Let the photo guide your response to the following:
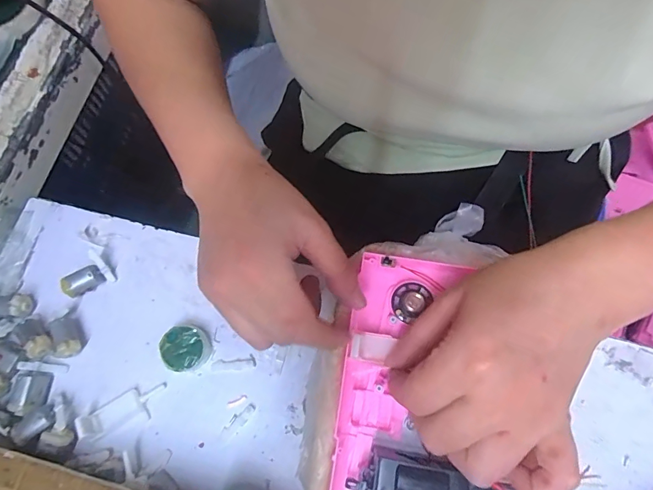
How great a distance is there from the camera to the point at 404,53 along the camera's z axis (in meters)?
0.227

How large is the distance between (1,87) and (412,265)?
15.91 inches

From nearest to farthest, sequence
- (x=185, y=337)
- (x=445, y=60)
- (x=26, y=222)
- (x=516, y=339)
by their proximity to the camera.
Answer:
1. (x=516, y=339)
2. (x=445, y=60)
3. (x=185, y=337)
4. (x=26, y=222)

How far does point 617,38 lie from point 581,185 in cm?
23.9

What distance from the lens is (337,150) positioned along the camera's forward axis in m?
0.386

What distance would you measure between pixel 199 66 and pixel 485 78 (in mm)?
195

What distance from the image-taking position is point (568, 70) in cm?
21.2

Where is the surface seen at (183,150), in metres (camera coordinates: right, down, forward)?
(-0.095, -0.063, 0.272)

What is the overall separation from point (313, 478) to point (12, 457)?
189 mm

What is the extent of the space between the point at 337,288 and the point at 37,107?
1.089 feet

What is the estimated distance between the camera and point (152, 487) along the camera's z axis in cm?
26.8

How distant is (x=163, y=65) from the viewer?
0.939 ft

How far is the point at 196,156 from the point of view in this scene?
26.7cm

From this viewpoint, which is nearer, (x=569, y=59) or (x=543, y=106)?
(x=569, y=59)

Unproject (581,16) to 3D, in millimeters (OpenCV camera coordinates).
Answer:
(121, -108, 195)

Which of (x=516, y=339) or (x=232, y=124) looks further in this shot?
(x=232, y=124)

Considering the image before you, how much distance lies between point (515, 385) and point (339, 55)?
0.663ft

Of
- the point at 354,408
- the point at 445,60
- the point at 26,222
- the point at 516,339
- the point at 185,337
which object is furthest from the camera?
the point at 26,222

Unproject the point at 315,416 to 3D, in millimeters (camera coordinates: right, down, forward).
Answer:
(-7, 110, 262)

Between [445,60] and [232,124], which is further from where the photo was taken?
[232,124]

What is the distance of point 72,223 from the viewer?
34.4cm

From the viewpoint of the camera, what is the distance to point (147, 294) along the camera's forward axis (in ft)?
1.064

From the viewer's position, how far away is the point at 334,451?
0.248 m
